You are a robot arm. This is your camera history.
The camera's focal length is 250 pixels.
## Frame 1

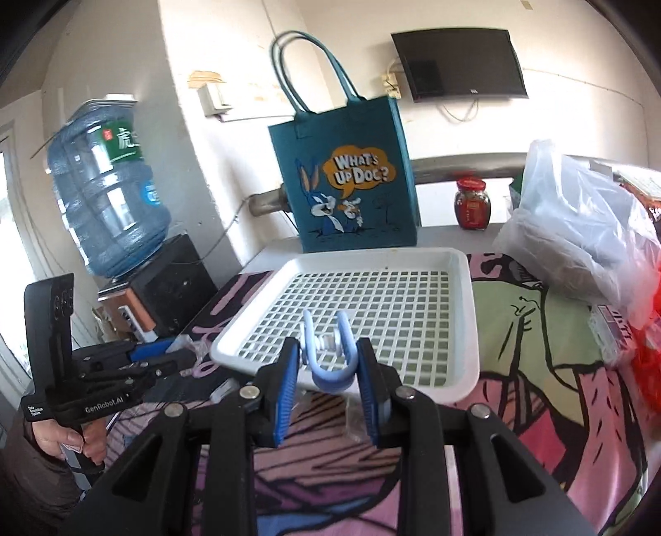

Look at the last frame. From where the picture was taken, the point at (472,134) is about 1136 mm away.
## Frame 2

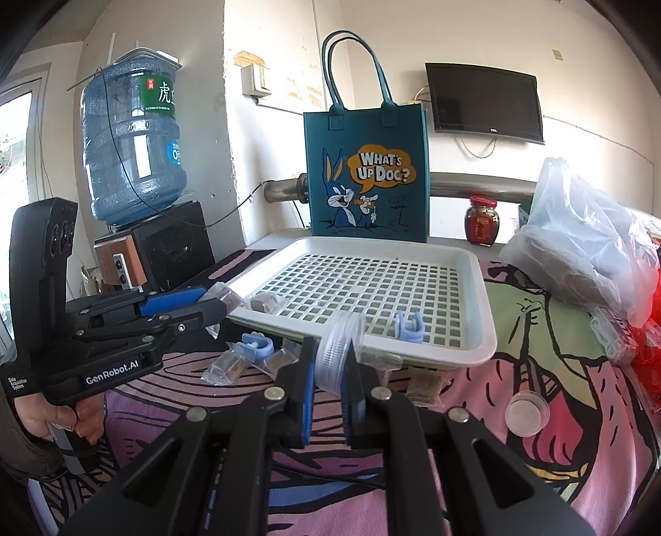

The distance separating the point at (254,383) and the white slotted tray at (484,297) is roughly 248 mm.
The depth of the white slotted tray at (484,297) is 235 mm.
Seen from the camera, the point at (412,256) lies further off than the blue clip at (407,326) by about 164 mm.
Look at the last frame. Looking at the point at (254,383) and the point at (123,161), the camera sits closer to the point at (254,383).
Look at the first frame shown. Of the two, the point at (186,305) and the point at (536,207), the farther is the point at (186,305).
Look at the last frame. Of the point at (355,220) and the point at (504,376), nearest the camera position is the point at (504,376).
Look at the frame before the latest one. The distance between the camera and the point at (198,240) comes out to 616 mm.
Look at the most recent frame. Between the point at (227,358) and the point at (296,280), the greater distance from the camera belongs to the point at (296,280).
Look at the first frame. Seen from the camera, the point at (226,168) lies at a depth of 567 mm.
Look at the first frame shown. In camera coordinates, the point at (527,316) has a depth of 237 mm.
